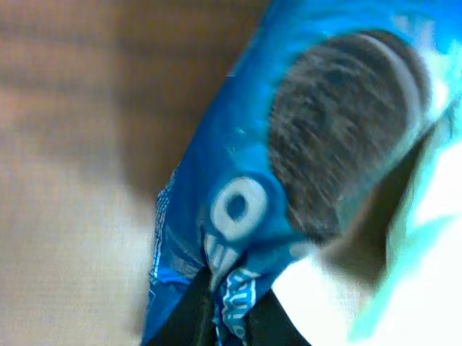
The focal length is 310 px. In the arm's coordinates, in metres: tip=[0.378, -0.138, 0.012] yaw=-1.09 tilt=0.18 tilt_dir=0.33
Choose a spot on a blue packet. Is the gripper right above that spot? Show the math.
Blue packet: pixel (224, 231)
Going straight down, the gripper lands at: (221, 250)
Error right in the picture ≈ 0.000 m
Error up in the picture ≈ 0.020 m
Picture right, in the arm's axes = (cos(yaw), sin(yaw)) = (cos(-1.09), sin(-1.09)) = (0.462, -0.887)
Picture up, in the arm's axes = (-sin(yaw), cos(yaw)) = (0.887, 0.462)
Move = error right × picture right + error up × picture up = 0.000 × (0.462, -0.887) + 0.020 × (0.887, 0.462) = (0.018, 0.009) m
Goal = tip + move = (0.378, -0.138) + (0.018, 0.009) = (0.396, -0.129) m
Distance to move = √(0.018² + 0.009²) = 0.02012 m
Lined up (within 0.02 m)? 0.02012 ≥ 0.02, so no
